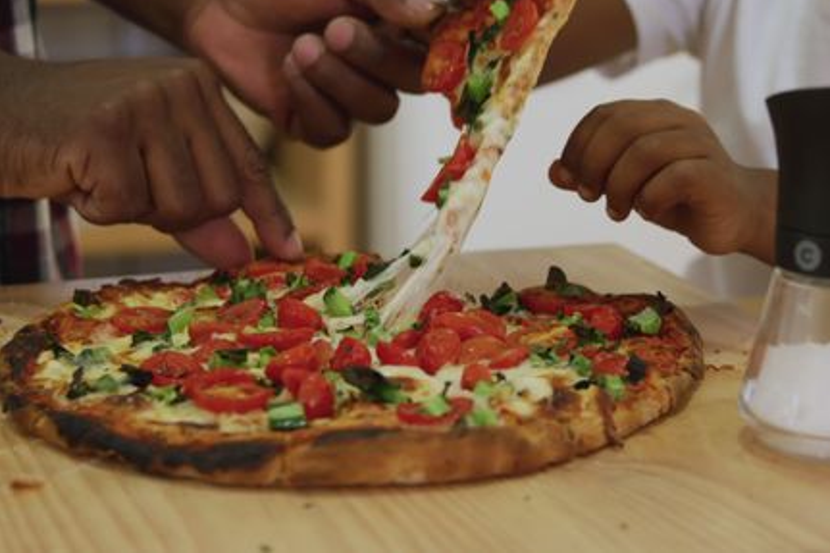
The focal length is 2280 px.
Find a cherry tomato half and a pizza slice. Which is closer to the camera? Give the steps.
Cherry tomato half: at (226, 392), depth ≈ 88.1 cm
Pizza slice: at (480, 110), depth ≈ 101.4 cm
Comparison: 88.1 < 101.4
Closer to the camera: cherry tomato half
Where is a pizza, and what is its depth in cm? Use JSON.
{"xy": [341, 374], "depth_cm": 90.0}
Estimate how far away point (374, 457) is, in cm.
82.9
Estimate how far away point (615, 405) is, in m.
0.89
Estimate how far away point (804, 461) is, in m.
0.86
